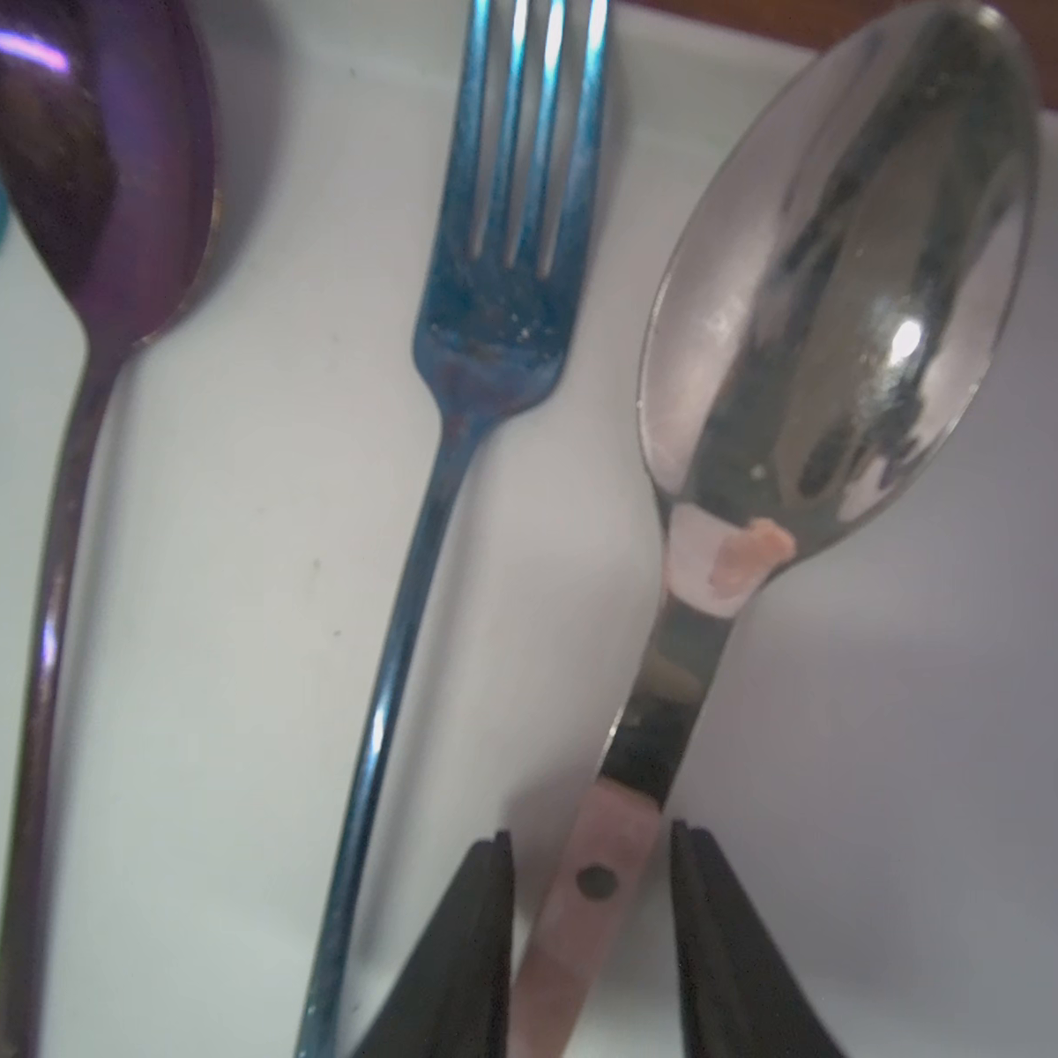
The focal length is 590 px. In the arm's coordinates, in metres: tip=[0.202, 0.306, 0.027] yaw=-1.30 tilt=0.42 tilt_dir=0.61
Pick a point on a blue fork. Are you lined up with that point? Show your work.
Blue fork: at (502, 299)
Spot straight below the gripper: (572, 870)
Gap right in the image ≈ -0.012 m
Gap up in the image ≈ 0.084 m
Image right, in the arm's axes = (cos(yaw), sin(yaw)) = (cos(-1.30), sin(-1.30)) = (0.267, -0.964)
Image up, in the arm's axes = (-sin(yaw), cos(yaw)) = (0.964, 0.267)
Move = gap right × image right + gap up × image up = -0.012 × (0.267, -0.964) + 0.084 × (0.964, 0.267) = (0.078, 0.034) m
New position = tip + move = (0.202, 0.306) + (0.078, 0.034) = (0.280, 0.340) m
Length of the move = √(0.078² + 0.034²) = 0.085 m
Lined up (within 0.02 m)? 0.085 ≥ 0.02, so no
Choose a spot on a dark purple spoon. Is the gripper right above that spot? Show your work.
Dark purple spoon: at (90, 71)
Spot straight below the gripper: (572, 870)
Gap right in the image ≈ -0.066 m
Gap up in the image ≈ 0.110 m
Image right, in the arm's axes = (cos(yaw), sin(yaw)) = (cos(-1.30), sin(-1.30)) = (0.267, -0.964)
Image up, in the arm's axes = (-sin(yaw), cos(yaw)) = (0.964, 0.267)
Move = gap right × image right + gap up × image up = -0.066 × (0.267, -0.964) + 0.110 × (0.964, 0.267) = (0.088, 0.093) m
New position = tip + move = (0.202, 0.306) + (0.088, 0.093) = (0.290, 0.399) m
Length of the move = √(0.088² + 0.093²) = 0.128 m
Lined up (within 0.02 m)? 0.128 ≥ 0.02, so no
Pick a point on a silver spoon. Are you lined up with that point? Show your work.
Silver spoon: at (842, 420)
Spot straight below the gripper: (572, 870)
Gap right in the image ≈ 0.035 m
Gap up in the image ≈ 0.065 m
Image right, in the arm's axes = (cos(yaw), sin(yaw)) = (cos(-1.30), sin(-1.30)) = (0.267, -0.964)
Image up, in the arm's axes = (-sin(yaw), cos(yaw)) = (0.964, 0.267)
Move = gap right × image right + gap up × image up = 0.035 × (0.267, -0.964) + 0.065 × (0.964, 0.267) = (0.072, -0.016) m
New position = tip + move = (0.202, 0.306) + (0.072, -0.016) = (0.274, 0.290) m
Length of the move = √(0.072² + (-0.016)²) = 0.074 m
Lined up (within 0.02 m)? 0.074 ≥ 0.02, so no
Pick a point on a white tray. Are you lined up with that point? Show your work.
White tray: at (1036, 780)
Spot straight below the gripper: (572, 870)
Gap right in the image ≈ 0.070 m
Gap up in the image ≈ 0.016 m
Image right, in the arm's axes = (cos(yaw), sin(yaw)) = (cos(-1.30), sin(-1.30)) = (0.267, -0.964)
Image up, in the arm's axes = (-sin(yaw), cos(yaw)) = (0.964, 0.267)
Move = gap right × image right + gap up × image up = 0.070 × (0.267, -0.964) + 0.016 × (0.964, 0.267) = (0.034, -0.063) m
New position = tip + move = (0.202, 0.306) + (0.034, -0.063) = (0.236, 0.243) m
Length of the move = √(0.034² + (-0.063)²) = 0.072 m
Lined up (within 0.02 m)? 0.072 ≥ 0.02, so no
